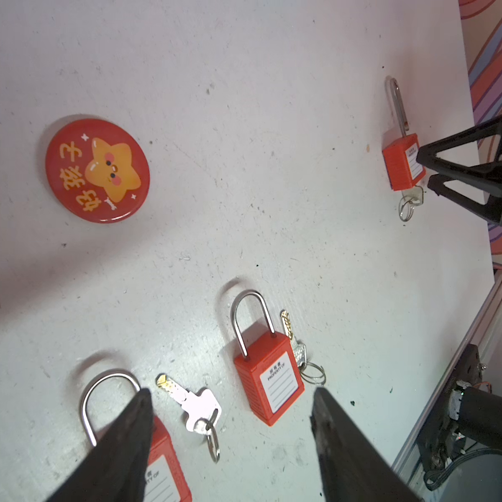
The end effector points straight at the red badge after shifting 2.6 in left and 2.3 in up.
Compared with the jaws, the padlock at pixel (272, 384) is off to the right.
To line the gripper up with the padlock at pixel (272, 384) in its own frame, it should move 1.2 in right and 3.0 in down.
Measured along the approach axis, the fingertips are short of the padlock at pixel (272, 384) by 2.8 in.
